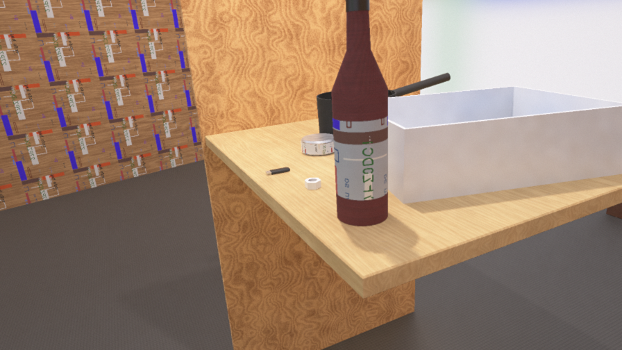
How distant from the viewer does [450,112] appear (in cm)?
91.9

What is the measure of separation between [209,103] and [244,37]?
217mm

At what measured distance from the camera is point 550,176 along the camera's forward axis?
666 mm

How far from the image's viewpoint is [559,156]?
657 millimetres

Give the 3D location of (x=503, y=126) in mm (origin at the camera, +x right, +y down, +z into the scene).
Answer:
(299, -76, 620)

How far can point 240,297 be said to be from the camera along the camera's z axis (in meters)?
1.389

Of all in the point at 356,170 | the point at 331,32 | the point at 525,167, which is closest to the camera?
the point at 356,170

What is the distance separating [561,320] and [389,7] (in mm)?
1465

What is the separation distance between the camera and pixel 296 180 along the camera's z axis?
2.515 feet

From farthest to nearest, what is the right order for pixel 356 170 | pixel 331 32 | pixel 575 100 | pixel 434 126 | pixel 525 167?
1. pixel 331 32
2. pixel 575 100
3. pixel 525 167
4. pixel 434 126
5. pixel 356 170

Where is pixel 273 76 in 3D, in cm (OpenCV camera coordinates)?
(-11.6, -30.2, 122.8)

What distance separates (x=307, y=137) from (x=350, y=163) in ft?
1.341

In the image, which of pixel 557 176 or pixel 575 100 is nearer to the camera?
pixel 557 176

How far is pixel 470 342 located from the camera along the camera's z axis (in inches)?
63.23

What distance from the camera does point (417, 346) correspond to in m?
1.602

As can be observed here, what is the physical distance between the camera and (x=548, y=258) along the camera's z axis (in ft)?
7.023

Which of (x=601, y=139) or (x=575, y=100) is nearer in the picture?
(x=601, y=139)

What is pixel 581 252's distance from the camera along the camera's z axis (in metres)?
2.178

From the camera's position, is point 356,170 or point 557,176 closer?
point 356,170

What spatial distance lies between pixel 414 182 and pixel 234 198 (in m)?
0.776

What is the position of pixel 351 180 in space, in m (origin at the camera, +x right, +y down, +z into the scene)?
(0.055, 0.007, 0.547)

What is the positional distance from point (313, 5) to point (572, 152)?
853 mm

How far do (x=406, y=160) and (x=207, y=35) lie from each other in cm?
76.1
